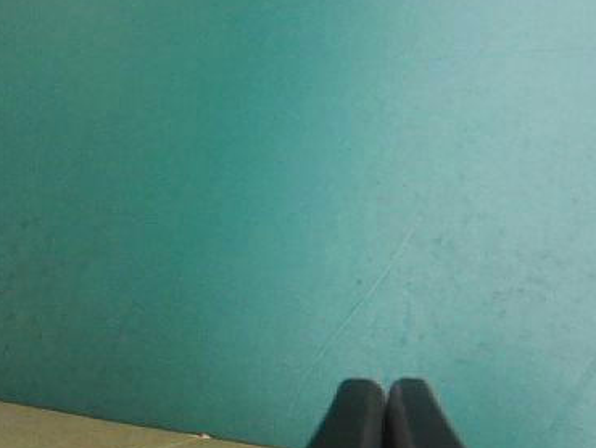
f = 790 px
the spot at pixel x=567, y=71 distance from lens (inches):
12
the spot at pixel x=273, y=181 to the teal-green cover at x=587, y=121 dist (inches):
5
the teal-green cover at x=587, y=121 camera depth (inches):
11
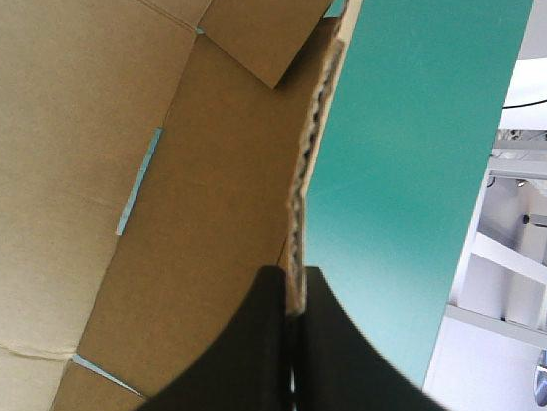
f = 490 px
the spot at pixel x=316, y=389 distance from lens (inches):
3
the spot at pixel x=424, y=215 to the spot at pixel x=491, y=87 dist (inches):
7
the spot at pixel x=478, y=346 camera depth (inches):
61
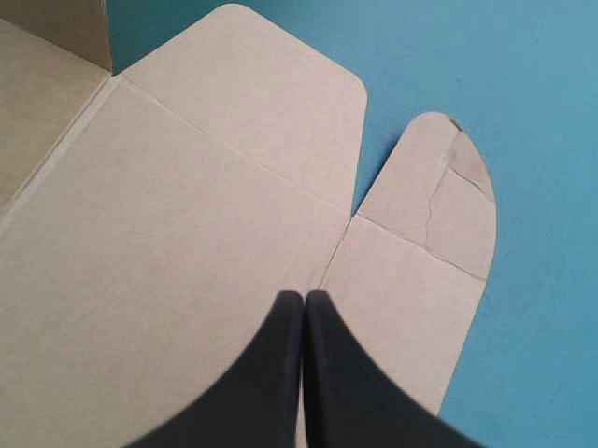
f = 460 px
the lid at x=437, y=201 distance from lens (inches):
13
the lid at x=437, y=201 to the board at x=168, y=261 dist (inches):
7
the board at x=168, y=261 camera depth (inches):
11
